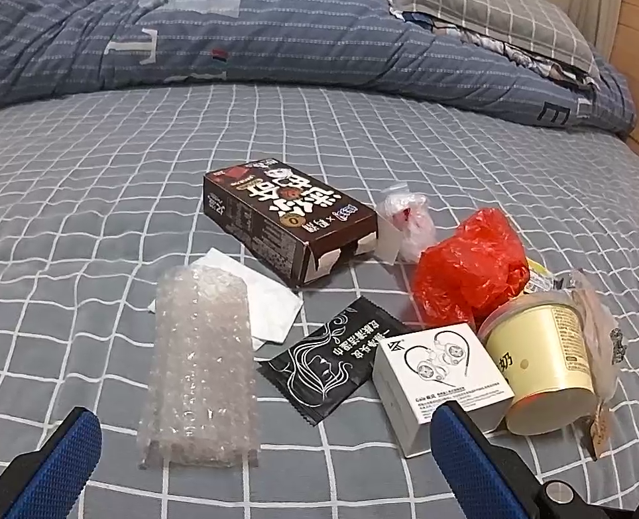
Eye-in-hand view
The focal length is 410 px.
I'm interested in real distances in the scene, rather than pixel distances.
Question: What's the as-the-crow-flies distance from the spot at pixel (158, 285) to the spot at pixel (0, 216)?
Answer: Close to 28.0 centimeters.

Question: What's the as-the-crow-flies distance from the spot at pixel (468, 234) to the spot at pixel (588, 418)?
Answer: Close to 18.3 centimeters.

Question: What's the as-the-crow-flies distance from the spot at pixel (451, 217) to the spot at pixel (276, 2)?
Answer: Close to 66.2 centimeters.

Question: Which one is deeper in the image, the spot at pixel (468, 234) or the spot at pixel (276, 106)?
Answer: the spot at pixel (276, 106)

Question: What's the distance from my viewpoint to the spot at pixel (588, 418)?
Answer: Roughly 25.8 centimeters from the viewpoint.

